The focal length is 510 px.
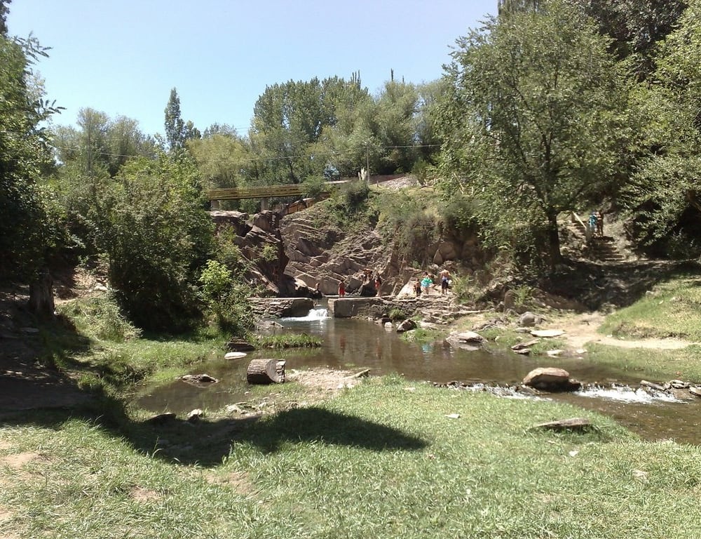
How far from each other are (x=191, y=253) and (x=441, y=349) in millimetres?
11712

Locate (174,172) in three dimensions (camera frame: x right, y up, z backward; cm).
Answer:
(-1033, 571, -3030)

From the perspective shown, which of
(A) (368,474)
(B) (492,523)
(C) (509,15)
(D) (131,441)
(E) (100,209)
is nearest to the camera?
(B) (492,523)

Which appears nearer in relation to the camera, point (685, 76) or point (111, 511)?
point (111, 511)

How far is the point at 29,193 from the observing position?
1251 cm

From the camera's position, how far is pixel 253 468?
20.1 feet

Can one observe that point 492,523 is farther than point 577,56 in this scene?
No

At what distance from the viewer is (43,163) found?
1413cm

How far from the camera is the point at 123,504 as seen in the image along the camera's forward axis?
187 inches

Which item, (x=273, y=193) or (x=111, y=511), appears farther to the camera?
(x=273, y=193)

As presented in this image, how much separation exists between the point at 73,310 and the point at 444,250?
19.7 meters

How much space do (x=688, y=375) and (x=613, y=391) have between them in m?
2.28

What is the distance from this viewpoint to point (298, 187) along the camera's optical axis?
1857 inches

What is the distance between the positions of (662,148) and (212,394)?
19.3 m

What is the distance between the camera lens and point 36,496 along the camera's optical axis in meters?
4.65

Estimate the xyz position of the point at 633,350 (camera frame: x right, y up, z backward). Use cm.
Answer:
(839, -240, -1527)

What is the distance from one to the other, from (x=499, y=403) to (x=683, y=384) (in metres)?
5.00

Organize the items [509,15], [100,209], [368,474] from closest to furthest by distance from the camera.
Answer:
[368,474] → [100,209] → [509,15]

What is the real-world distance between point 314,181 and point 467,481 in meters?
41.8

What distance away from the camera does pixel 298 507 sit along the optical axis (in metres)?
4.96

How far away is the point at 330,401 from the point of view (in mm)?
10141

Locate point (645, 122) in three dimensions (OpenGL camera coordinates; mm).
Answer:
(12499, 6212, -21781)

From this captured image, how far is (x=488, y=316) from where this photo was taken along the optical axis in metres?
22.8
